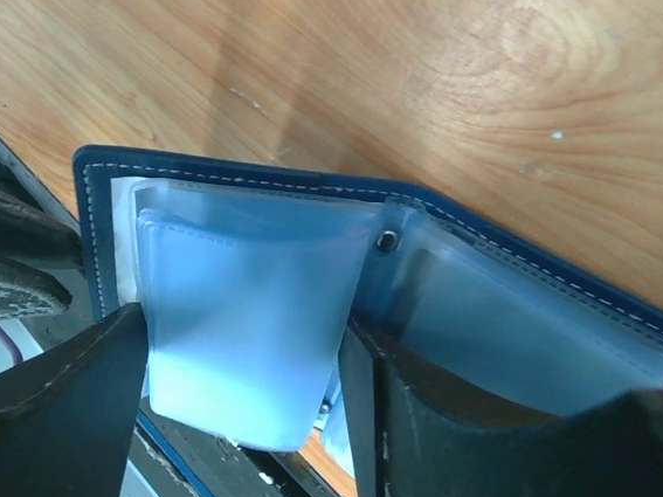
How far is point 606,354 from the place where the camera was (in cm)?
11.1

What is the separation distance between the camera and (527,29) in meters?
0.104

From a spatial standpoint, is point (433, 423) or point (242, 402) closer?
point (433, 423)

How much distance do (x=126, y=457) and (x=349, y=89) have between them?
0.339 feet

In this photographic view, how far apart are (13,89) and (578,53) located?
10.00 inches

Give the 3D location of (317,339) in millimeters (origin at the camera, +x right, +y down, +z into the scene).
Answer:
(-4, 23, 125)

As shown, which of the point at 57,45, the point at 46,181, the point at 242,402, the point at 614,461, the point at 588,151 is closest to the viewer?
the point at 614,461

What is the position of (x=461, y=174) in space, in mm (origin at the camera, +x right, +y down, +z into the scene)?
(29, -17, 122)

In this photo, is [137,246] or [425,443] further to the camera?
[137,246]

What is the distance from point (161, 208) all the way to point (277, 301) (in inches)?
1.37

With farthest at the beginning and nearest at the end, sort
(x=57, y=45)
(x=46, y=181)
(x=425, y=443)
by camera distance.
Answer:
(x=46, y=181) > (x=57, y=45) > (x=425, y=443)

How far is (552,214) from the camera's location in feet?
0.373

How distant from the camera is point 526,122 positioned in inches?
4.32

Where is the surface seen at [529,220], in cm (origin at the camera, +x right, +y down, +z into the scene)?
(4.3, -0.6, 11.7)

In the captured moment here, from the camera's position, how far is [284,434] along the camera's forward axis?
0.455ft

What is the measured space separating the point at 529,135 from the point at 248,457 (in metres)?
0.187

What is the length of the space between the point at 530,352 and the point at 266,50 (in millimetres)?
103

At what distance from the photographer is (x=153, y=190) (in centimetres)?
11.4

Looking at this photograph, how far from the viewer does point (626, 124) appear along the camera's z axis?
0.101 metres

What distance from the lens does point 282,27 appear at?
5.30 inches

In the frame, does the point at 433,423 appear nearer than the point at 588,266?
Yes

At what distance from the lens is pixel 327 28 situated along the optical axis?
0.418ft

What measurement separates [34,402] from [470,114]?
10.3 cm
